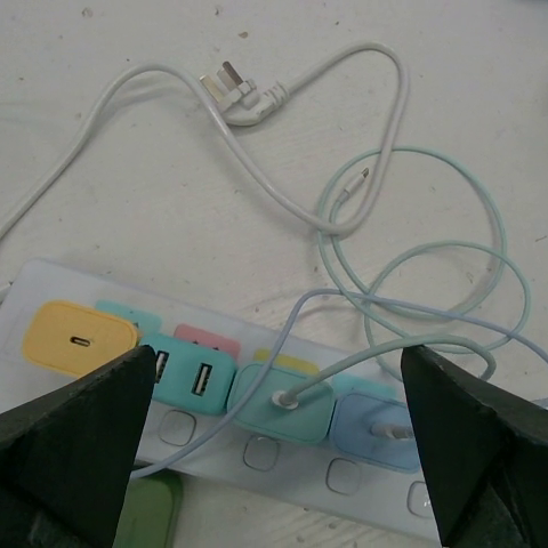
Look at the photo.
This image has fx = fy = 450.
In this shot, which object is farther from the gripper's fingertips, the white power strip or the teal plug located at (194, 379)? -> The white power strip.
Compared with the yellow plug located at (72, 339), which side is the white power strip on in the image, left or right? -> Right.
